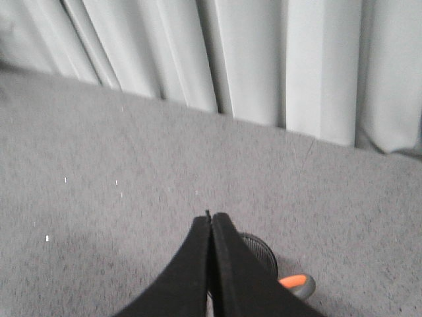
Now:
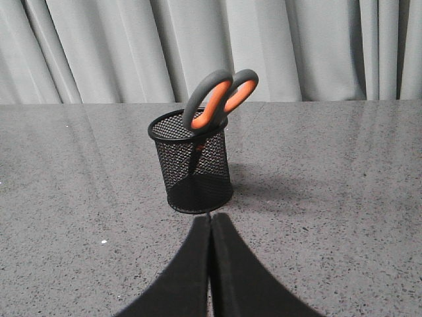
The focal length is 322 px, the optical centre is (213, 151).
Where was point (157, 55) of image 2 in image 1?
[203, 67]
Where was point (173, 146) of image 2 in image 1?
hidden
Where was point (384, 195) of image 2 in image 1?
out of view
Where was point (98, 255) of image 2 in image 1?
out of view
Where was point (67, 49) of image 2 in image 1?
[105, 43]
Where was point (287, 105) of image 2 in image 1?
[337, 152]
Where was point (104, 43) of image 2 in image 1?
[144, 39]
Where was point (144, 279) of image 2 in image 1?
out of view
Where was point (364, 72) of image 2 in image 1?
out of view
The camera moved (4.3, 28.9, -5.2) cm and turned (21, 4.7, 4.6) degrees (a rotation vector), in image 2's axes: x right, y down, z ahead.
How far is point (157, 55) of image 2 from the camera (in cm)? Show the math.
Same point in image 1: (203, 67)
Lens distortion: small
Without the rotation = (203, 67) rotated by (-21, -4.7, -4.6) degrees = (175, 189)
Shift in y = 189 - 55 = 134 px
Pixels from centre = 189 - 151 = 38 px
Depth = (focal length * move down - pixels from centre * move ahead) / shift = (322 * 28.9 - 38 * (-5.2)) / 134 = (9305.8 - (-197.6)) / 134 = 9503.4 / 134 = 70.9 cm
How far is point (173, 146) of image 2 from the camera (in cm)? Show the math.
Same point in image 1: hidden, so can't triangulate
Depth ~ 32.7 cm
